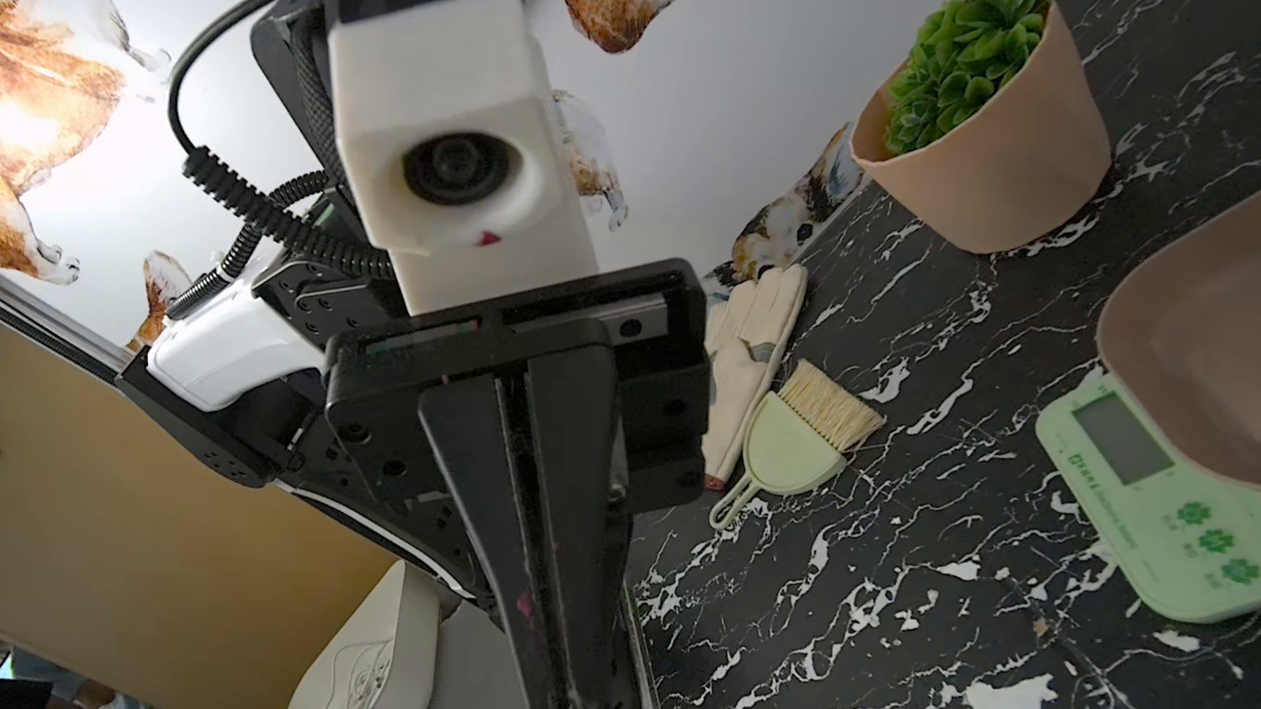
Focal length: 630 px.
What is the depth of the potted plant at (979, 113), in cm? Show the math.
Physical span ≈ 16.5 cm
Endpoints: (928, 19), (1045, 233)
Span in the image = √((1045 − 928)² + (233 − 19)²) = 244 px
Distance from the camera = focal length × physical span / span in the image = 630 × 16.5 / 244 = 42.6 cm
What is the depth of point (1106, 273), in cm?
40.4
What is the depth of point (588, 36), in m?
0.66
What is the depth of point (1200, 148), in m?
0.40
